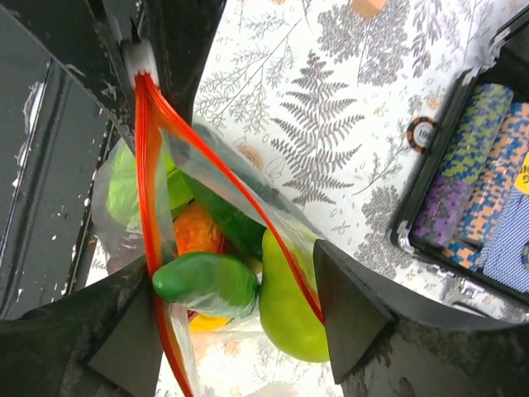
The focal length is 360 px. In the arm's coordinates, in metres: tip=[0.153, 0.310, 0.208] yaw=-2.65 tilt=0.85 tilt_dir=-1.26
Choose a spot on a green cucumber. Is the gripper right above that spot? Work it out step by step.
Green cucumber: pixel (206, 281)
Spot straight below the gripper: (207, 213)
Offset right in the picture ≈ -0.018 m
Offset up in the picture ≈ -0.008 m
Picture right, in the arm's axes = (cos(yaw), sin(yaw)) = (cos(-2.65), sin(-2.65)) = (-0.882, -0.472)
Picture up, in the arm's axes = (-sin(yaw), cos(yaw)) = (0.472, -0.882)
Move = offset right · picture right + offset up · picture up = -0.018 · (-0.882, -0.472) + (-0.008) · (0.472, -0.882) = (0.012, 0.016) m
Goal = tip + move = (0.153, 0.310) + (0.012, 0.016) = (0.165, 0.326) m
Length of the move = √(0.012² + 0.016²) = 0.02000 m
Lined up (within 0.02 m)? 0.02000 ≥ 0.02, so no
